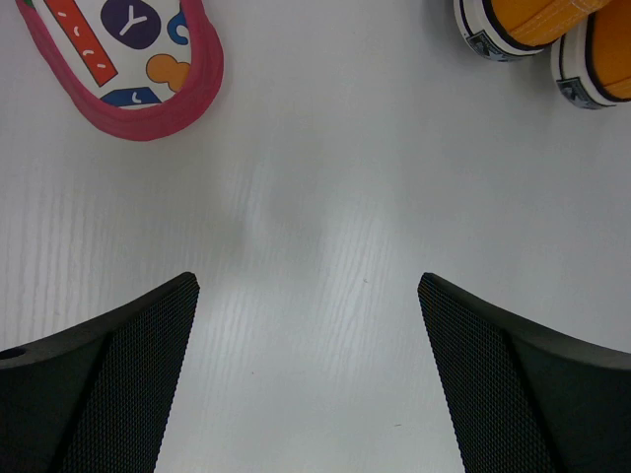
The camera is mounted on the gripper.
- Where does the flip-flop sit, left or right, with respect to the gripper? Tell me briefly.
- That's left.
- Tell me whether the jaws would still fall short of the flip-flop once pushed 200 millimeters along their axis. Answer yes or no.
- no
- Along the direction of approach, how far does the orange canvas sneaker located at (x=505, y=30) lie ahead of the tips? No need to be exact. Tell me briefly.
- The orange canvas sneaker located at (x=505, y=30) is 142 millimeters ahead.
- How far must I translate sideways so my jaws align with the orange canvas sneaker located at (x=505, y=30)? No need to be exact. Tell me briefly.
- About 109 millimeters right, I think.
